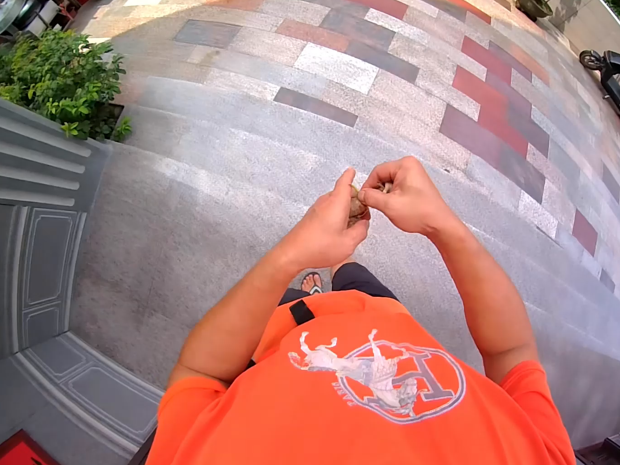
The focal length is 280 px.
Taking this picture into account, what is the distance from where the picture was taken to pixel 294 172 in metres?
1.52

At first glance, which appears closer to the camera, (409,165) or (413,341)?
(409,165)

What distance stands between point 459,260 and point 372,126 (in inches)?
66.64

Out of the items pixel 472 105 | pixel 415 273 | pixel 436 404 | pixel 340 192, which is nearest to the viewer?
pixel 436 404

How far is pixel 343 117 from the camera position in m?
1.80

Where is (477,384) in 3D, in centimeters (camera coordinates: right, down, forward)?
(18.6, 16.4, 23.4)

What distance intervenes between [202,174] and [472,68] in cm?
234.6

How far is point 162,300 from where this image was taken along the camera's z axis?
1.36m

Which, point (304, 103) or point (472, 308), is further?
point (304, 103)

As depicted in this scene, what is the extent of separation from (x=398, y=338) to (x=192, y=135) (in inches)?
65.16

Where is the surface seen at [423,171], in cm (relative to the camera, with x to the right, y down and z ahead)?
(13.5, -7.4, 31.0)

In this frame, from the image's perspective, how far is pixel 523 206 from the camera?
1.82 meters

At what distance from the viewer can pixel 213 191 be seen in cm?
141.3

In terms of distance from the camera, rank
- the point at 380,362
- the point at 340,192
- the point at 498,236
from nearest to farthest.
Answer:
1. the point at 380,362
2. the point at 340,192
3. the point at 498,236

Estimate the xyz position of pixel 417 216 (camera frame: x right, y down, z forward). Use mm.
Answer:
(124, -19, 307)

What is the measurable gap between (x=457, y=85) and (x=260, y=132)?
165.5 cm

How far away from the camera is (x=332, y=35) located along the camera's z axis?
1870 millimetres

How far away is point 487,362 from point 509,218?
6.182 feet

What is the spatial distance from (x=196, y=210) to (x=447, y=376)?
1405mm

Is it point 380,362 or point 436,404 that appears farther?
point 380,362

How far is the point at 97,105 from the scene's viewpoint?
1357 millimetres

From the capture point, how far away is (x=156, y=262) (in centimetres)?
136.1

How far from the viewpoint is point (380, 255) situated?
140.0 centimetres
